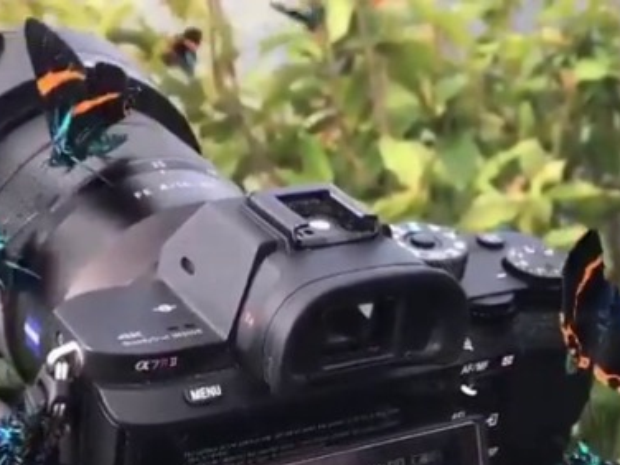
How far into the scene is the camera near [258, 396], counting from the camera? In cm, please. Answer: 47.7 centimeters
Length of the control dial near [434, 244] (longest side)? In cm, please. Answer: 2.0 centimeters
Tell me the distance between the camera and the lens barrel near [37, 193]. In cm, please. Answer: 54.7 centimeters
